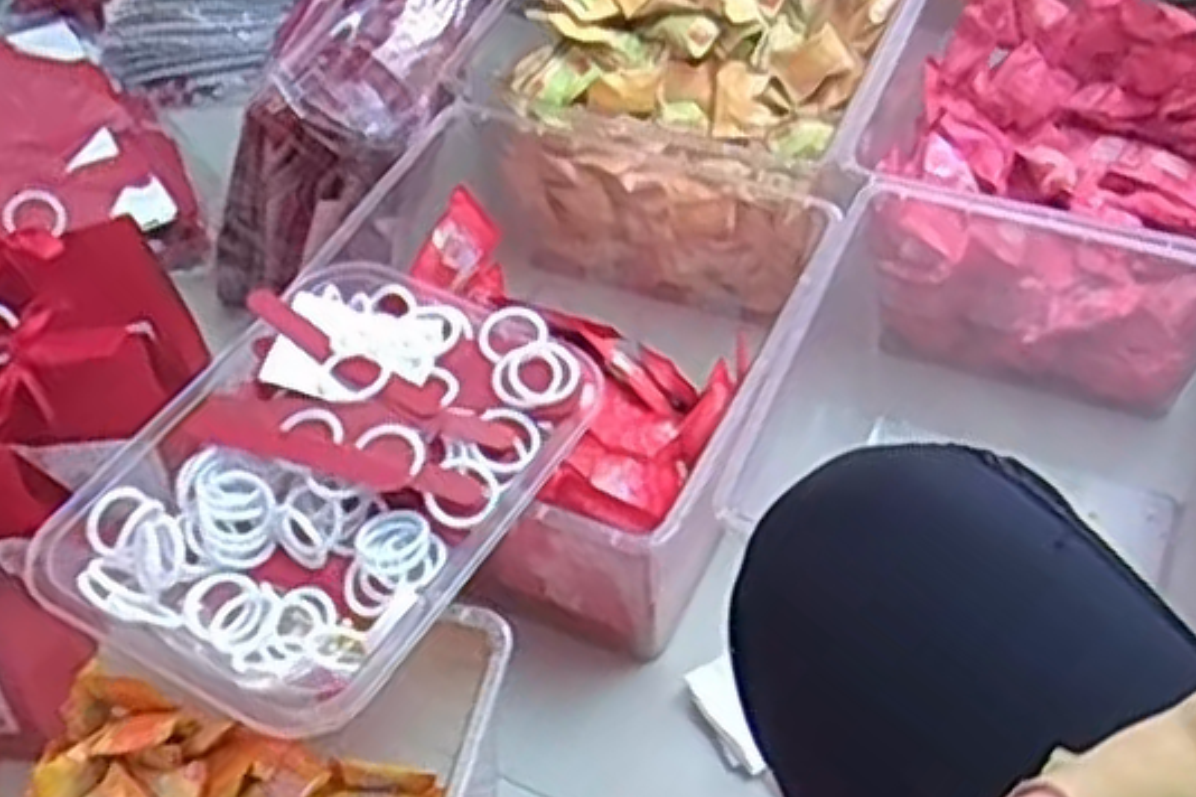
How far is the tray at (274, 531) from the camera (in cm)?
69.5
